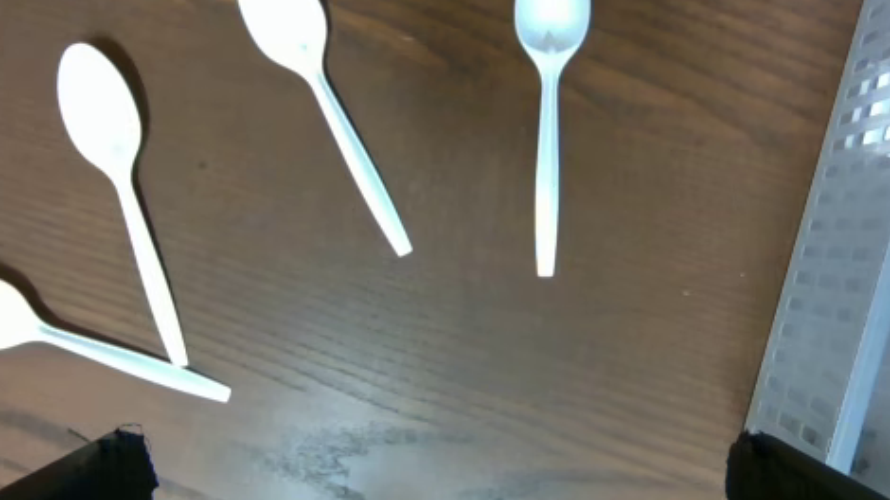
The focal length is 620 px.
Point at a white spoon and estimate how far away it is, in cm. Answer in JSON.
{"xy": [97, 107], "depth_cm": 30.6}
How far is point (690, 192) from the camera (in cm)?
31.5
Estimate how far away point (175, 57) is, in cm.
31.4
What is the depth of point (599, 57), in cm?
31.3
